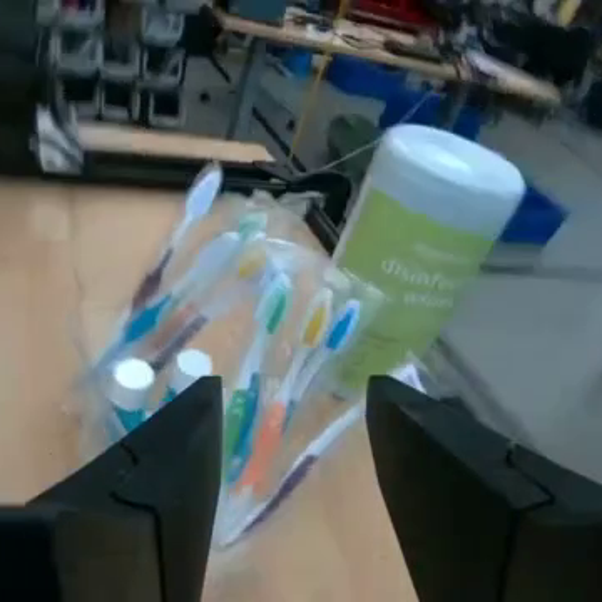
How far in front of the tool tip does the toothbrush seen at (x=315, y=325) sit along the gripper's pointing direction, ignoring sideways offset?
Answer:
~6.8 inches.
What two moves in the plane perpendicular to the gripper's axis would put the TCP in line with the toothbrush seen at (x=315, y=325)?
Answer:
Right by 1.1 inches, down by 2.2 inches.
